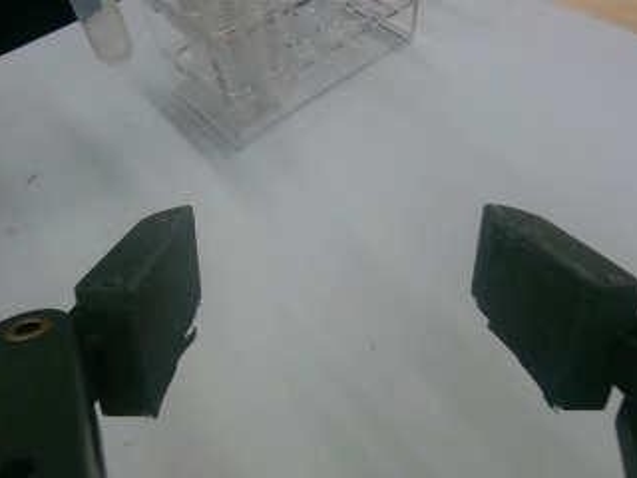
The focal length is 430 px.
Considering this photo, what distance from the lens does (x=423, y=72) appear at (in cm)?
29.1

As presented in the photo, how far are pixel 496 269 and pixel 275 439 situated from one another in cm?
12.5

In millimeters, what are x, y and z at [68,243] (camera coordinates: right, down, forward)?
(-139, 3, 236)

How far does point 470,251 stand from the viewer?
21.7 cm

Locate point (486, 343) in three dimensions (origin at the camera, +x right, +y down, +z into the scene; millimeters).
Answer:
(74, 46, 192)

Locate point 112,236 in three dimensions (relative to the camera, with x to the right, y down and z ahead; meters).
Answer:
(-0.115, -0.002, 0.237)

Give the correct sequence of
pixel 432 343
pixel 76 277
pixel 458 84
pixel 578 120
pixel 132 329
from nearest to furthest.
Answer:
1. pixel 132 329
2. pixel 432 343
3. pixel 76 277
4. pixel 578 120
5. pixel 458 84

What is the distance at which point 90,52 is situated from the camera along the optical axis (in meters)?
0.334

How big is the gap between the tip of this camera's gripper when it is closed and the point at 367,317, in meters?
0.096

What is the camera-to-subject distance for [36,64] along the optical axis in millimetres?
330

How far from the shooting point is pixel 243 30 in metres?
0.218

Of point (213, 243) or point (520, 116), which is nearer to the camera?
point (213, 243)

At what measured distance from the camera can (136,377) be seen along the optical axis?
0.234ft

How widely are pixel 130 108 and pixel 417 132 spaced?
0.194 m

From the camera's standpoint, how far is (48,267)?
0.750ft

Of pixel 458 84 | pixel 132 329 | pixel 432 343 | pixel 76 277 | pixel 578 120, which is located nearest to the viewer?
pixel 132 329

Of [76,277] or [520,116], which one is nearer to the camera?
[76,277]

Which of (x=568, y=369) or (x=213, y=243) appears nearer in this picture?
(x=568, y=369)

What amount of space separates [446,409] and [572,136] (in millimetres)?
176

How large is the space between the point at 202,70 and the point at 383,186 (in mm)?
117

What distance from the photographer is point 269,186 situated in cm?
24.8

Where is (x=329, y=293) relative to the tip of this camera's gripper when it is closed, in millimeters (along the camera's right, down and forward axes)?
(0, 20, 97)

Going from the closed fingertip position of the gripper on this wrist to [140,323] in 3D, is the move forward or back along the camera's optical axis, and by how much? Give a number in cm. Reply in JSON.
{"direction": "back", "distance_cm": 4.2}

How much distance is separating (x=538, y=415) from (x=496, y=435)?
0.063 feet

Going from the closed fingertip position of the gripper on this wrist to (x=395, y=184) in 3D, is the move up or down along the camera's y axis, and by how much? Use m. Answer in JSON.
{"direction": "up", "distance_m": 0.037}

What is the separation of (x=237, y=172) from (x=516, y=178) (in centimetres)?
15.7

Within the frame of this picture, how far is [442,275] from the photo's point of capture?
0.692 ft
